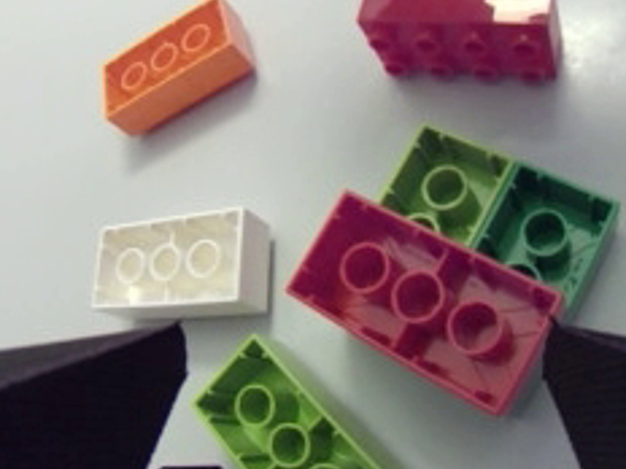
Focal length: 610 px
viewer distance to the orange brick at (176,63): 9 in.
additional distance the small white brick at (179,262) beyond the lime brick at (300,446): 1 in.
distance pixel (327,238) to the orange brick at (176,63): 5 in.
